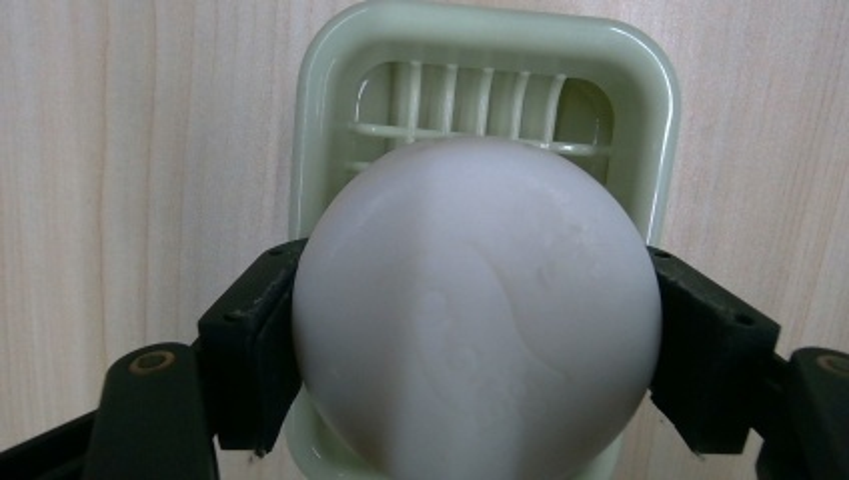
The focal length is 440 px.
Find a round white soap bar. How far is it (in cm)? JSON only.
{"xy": [475, 307], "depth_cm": 6.7}
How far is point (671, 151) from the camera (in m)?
0.094
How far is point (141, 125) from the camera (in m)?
0.128
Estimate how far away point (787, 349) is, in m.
0.137
